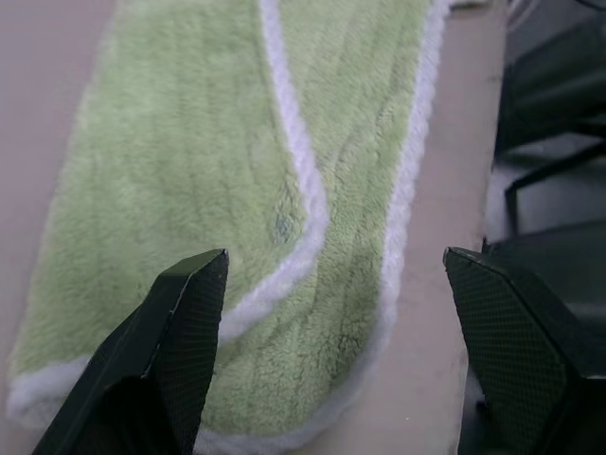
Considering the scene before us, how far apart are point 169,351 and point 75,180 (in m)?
0.121

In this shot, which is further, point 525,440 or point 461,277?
point 461,277

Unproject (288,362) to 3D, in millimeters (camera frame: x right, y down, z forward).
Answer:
(-5, 44, 122)

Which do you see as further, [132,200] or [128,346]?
[132,200]

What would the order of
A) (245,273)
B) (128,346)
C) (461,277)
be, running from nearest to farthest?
(128,346) → (461,277) → (245,273)

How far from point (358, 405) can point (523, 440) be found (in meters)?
0.062

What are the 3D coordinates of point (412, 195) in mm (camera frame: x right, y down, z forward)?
(44, -13, 150)

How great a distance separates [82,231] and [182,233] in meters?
0.040

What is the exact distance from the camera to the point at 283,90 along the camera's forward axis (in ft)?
0.546

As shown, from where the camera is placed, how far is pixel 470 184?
155mm

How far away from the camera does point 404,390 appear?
126 mm

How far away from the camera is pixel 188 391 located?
72 millimetres

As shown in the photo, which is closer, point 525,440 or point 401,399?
point 525,440

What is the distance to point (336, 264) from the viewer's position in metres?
0.134

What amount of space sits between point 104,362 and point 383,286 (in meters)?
0.094

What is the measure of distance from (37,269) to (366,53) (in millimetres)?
167

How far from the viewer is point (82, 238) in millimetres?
142

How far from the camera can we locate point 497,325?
0.076 meters

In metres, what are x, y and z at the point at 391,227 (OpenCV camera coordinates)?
(0.034, 0.000, 0.142)

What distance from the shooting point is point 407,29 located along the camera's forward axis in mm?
181

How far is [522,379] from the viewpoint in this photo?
6.8 cm

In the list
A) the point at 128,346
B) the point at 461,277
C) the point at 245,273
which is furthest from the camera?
the point at 245,273

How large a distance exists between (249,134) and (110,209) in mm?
63
